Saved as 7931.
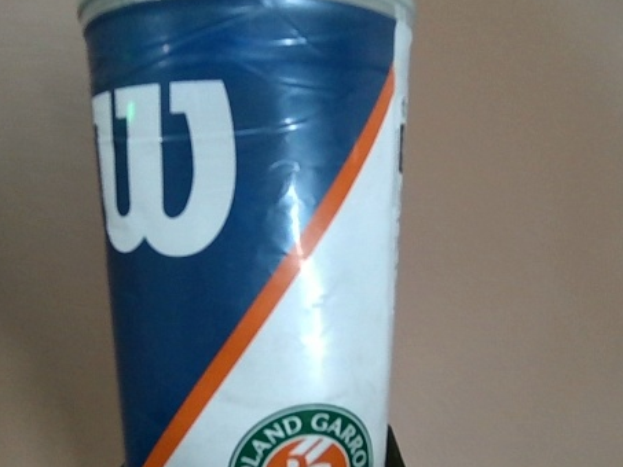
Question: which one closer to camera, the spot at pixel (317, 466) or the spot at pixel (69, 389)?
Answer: It looks like the spot at pixel (317, 466) is nearer.

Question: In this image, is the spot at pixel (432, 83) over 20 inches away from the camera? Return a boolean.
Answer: false

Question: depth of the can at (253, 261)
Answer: Estimated at 3.5 inches.

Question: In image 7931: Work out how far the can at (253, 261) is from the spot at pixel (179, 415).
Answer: Somewhere around 1.2 inches.

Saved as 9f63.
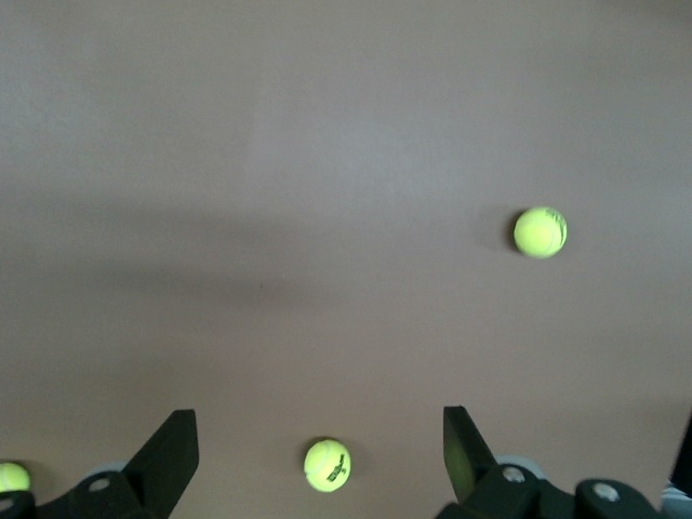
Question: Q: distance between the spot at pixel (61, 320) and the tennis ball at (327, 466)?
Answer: It comes to 16.8 inches.

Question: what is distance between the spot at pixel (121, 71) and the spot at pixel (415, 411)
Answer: Around 24.8 inches, point to point.

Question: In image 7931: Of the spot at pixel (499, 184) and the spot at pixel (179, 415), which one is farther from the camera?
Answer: Probably the spot at pixel (499, 184).

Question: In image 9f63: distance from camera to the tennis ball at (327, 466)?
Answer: 23.3 inches or so.

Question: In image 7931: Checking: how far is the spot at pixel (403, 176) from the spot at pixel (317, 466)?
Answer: It comes to 7.9 inches.

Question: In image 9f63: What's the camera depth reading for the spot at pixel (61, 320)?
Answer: 23.0 inches from the camera.

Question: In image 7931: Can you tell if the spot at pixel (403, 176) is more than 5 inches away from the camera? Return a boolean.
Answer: true

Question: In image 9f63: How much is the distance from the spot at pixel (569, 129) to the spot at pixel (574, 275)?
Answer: Around 8.4 inches.

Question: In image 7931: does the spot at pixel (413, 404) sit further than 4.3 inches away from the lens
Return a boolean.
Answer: true

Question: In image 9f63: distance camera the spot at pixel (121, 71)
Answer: Looks like 21.0 inches.

